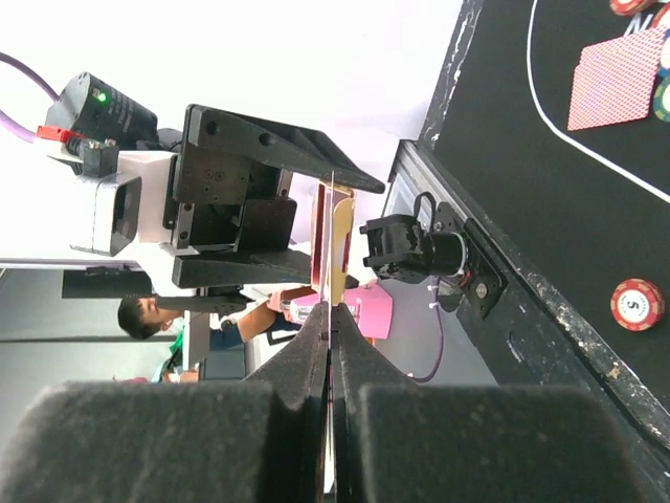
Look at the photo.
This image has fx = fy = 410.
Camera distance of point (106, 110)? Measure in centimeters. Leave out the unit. 27.7
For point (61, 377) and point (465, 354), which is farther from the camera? point (61, 377)
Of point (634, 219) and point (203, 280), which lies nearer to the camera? point (203, 280)
